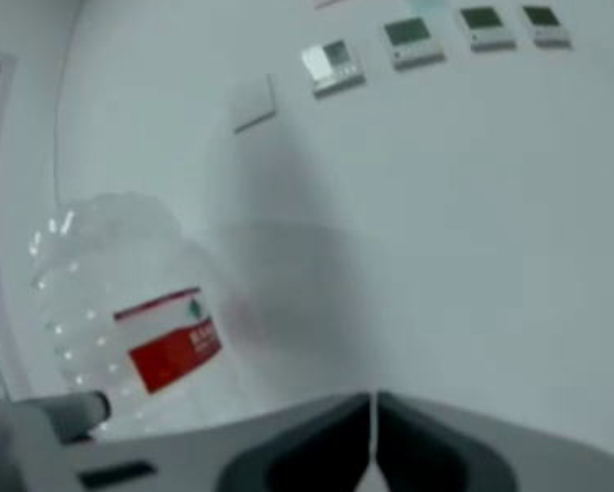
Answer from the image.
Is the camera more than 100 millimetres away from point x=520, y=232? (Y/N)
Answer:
Y
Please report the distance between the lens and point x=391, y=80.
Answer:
Point x=391, y=80 lies at roughly 341 millimetres from the camera.
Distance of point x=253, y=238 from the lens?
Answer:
From the viewpoint of this photo, point x=253, y=238 is 423 millimetres away.
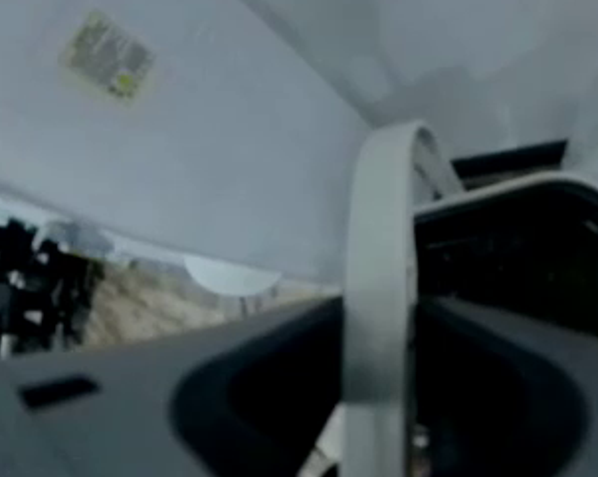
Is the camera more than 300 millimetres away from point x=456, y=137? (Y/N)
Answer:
Y
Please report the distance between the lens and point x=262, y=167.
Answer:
Point x=262, y=167 lies at roughly 327 millimetres from the camera.
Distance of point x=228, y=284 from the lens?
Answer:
From the viewpoint of this photo, point x=228, y=284 is 435 millimetres away.
